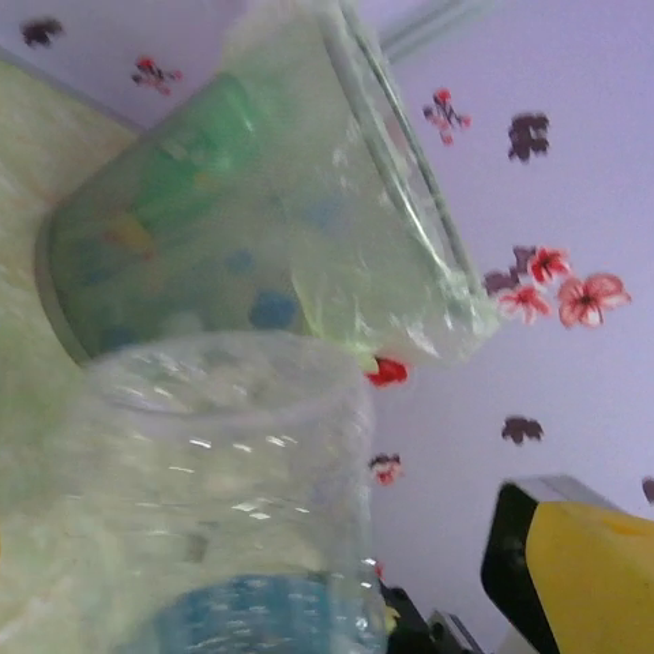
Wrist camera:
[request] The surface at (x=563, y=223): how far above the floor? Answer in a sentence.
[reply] The surface at (x=563, y=223) is 38.2cm above the floor.
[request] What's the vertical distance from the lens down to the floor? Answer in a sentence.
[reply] The camera is 31.2cm above the floor.
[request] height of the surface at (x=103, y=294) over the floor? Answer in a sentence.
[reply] The surface at (x=103, y=294) is 6.0cm above the floor.
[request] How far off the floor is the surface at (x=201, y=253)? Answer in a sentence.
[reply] The surface at (x=201, y=253) is 15.0cm above the floor.
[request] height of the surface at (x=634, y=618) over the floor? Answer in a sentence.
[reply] The surface at (x=634, y=618) is 30.9cm above the floor.
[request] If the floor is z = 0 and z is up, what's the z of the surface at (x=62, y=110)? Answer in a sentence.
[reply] Measured up from the floor, the surface at (x=62, y=110) is at 0.0cm.
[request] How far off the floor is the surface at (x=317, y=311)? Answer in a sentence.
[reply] Relative to the floor, the height of the surface at (x=317, y=311) is 20.5cm.
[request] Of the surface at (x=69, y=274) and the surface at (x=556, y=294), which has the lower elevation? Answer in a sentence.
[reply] The one that's lower is the surface at (x=69, y=274).
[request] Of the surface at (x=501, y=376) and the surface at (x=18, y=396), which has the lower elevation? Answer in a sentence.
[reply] Of the surface at (x=501, y=376) and the surface at (x=18, y=396), the surface at (x=18, y=396) is lower.
